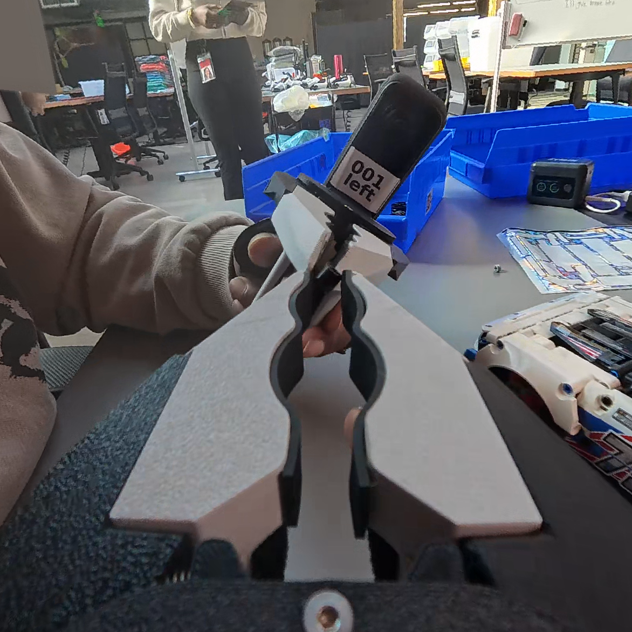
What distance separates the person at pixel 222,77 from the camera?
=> 1.713 meters.
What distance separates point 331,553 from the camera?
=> 0.205 meters.
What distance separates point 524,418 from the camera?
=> 0.079 meters.
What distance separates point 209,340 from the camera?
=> 0.101 meters.
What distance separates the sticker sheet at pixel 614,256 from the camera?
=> 0.448 meters.
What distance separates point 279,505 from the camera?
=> 0.071 meters.
